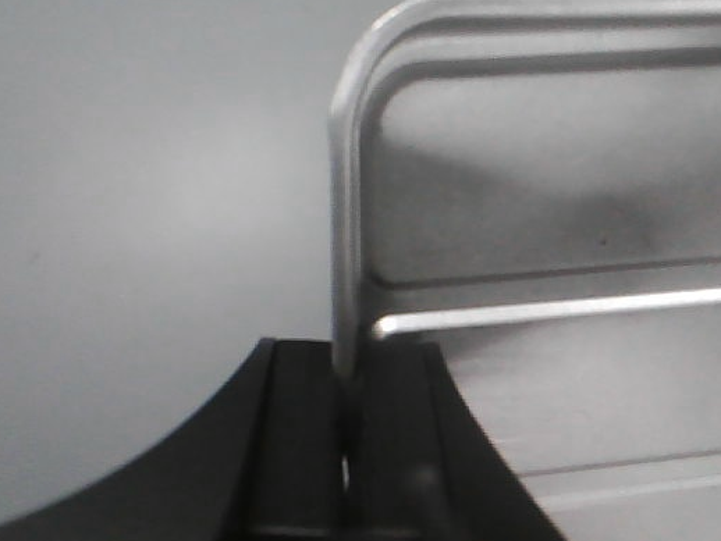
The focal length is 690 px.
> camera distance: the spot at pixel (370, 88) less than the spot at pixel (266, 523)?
No
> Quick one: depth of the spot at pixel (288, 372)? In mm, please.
110mm
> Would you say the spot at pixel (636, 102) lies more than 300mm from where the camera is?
No
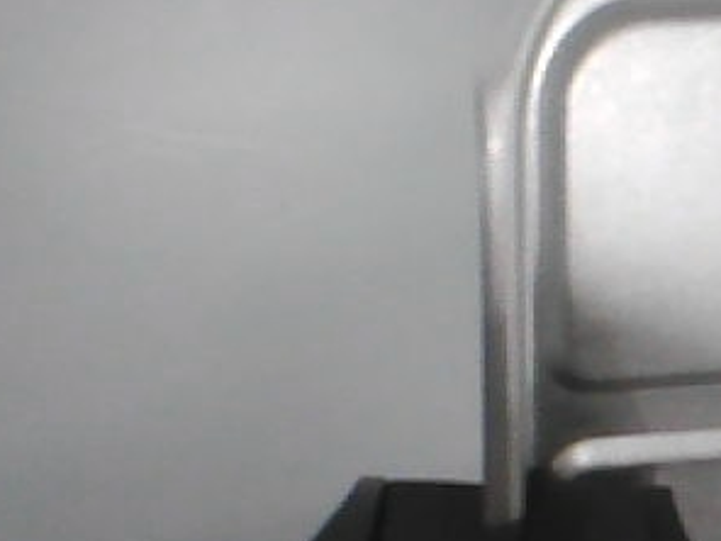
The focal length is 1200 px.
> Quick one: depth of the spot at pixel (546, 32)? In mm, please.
129mm
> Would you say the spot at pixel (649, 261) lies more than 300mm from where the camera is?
No
